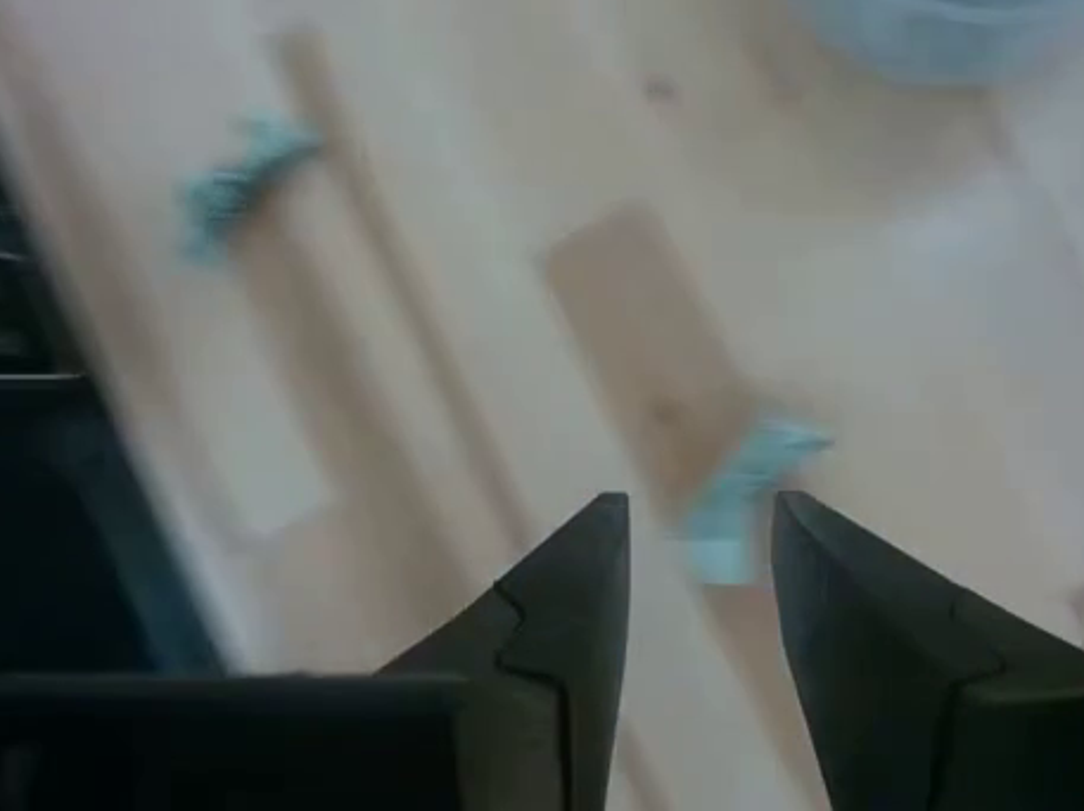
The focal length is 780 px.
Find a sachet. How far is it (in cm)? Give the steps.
Pixel: (743, 484)
Opposite edges: (700, 579), (790, 420)
Size in pixels = sqrt((790 - 700)^2 + (579 - 420)^2) = 183 px
Real size: about 5.2 cm
Distance = focal length * real size / size in pixels = 780 * 5.2 / 183 = 22.2 cm
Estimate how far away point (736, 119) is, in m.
0.220
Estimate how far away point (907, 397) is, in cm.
21.4
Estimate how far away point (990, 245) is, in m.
0.211
